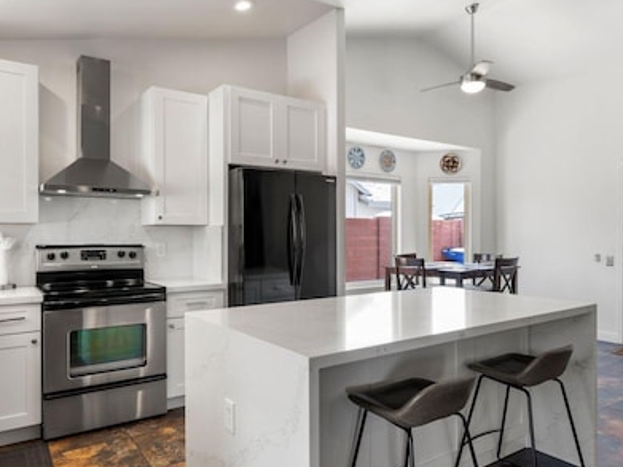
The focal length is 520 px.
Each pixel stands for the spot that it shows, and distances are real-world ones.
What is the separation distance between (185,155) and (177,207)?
0.41 meters

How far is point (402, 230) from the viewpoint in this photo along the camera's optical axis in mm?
7375

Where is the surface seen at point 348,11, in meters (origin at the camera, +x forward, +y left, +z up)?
(4.66, -0.33, 1.98)

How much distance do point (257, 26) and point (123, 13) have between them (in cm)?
114

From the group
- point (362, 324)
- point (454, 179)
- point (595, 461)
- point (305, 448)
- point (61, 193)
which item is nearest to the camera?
point (305, 448)

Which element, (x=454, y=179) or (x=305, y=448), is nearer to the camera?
(x=305, y=448)

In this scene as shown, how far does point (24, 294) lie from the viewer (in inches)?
126

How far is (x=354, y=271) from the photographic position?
7.04 meters

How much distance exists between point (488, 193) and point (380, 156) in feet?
5.26

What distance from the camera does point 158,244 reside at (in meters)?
4.20

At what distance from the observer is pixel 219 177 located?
390 cm

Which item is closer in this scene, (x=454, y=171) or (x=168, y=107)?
(x=168, y=107)

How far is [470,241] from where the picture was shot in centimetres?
715

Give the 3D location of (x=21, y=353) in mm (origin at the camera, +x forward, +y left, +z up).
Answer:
(3079, 1745, -720)

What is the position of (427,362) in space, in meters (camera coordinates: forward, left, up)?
(2.47, -0.56, -0.62)

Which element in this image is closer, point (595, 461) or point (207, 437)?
point (207, 437)

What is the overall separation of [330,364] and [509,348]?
1.64 metres

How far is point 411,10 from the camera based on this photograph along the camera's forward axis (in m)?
5.04

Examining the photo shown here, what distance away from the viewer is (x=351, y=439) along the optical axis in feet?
7.33

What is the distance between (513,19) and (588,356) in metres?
4.09

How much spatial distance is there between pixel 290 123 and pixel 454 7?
2285 mm

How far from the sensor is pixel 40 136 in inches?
145

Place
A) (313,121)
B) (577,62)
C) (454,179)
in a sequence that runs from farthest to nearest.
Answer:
(454,179) > (577,62) > (313,121)
